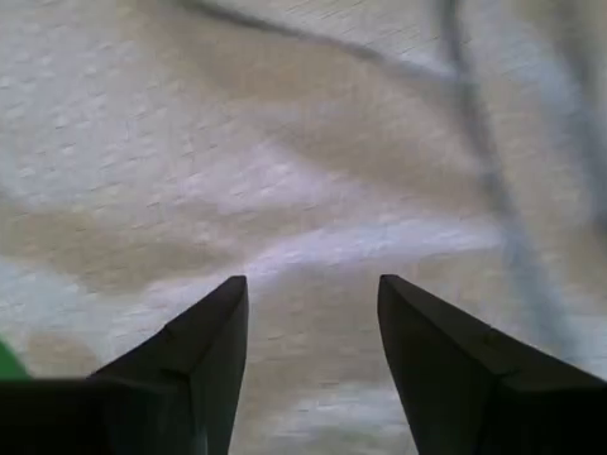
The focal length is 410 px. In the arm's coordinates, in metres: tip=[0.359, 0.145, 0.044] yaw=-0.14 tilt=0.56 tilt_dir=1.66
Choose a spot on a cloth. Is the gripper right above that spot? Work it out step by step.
Cloth: pixel (139, 147)
Going straight down, the gripper lands at: (323, 300)
Offset right in the image ≈ -0.079 m
Offset up in the image ≈ 0.066 m
Image right, in the arm's axes = (cos(yaw), sin(yaw)) = (cos(-0.14), sin(-0.14)) = (0.990, -0.140)
Image up, in the arm's axes = (-sin(yaw), cos(yaw)) = (0.140, 0.990)
Move = offset right · image right + offset up · image up = -0.079 · (0.990, -0.140) + 0.066 · (0.140, 0.990) = (-0.069, 0.076) m
Goal = tip + move = (0.359, 0.145) + (-0.069, 0.076) = (0.290, 0.221) m
Distance to move = √((-0.069)² + 0.076²) = 0.103 m
Lined up (within 0.02 m)? 0.103 ≥ 0.02, so no
